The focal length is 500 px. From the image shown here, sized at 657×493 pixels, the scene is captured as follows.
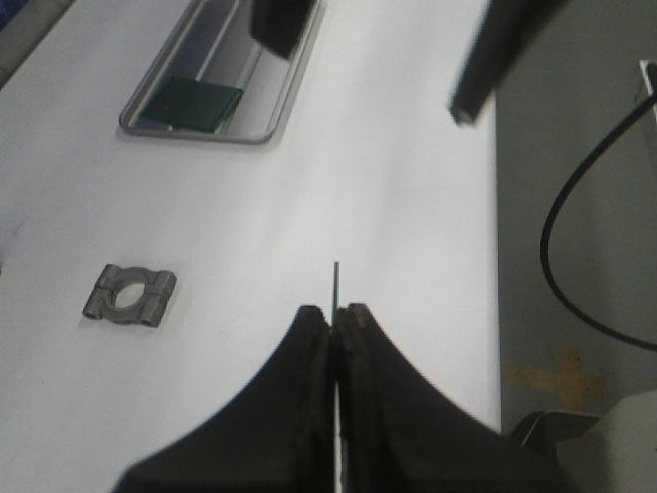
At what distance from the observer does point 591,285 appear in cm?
116.0

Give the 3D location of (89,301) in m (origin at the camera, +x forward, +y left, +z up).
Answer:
(0.341, 0.161, -0.052)

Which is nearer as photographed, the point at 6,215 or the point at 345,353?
the point at 345,353

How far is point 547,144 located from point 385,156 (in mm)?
1160

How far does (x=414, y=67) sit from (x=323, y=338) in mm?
410

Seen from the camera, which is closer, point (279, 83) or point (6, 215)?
point (6, 215)

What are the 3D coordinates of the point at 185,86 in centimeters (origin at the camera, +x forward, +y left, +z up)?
(48.6, 13.8, 13.2)

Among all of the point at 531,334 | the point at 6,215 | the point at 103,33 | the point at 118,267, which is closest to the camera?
the point at 118,267

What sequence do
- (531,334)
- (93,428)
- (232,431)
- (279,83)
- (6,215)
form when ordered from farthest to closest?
(531,334) > (279,83) > (6,215) > (93,428) > (232,431)

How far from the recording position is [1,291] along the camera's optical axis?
1.205 ft

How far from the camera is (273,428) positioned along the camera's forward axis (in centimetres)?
6.7

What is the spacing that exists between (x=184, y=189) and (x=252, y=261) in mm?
97

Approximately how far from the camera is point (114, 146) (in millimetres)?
450

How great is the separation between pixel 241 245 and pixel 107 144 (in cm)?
18.0

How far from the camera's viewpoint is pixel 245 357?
0.318 metres

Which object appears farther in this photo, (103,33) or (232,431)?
(103,33)

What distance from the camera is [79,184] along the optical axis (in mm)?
426

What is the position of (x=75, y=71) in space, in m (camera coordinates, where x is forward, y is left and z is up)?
(0.526, 0.263, 0.158)

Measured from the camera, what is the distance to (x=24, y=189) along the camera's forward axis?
16.90 inches

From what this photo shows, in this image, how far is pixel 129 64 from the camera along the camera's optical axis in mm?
524

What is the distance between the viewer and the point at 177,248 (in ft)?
1.233

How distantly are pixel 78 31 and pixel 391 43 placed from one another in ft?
1.159

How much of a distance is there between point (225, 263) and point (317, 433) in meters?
0.294
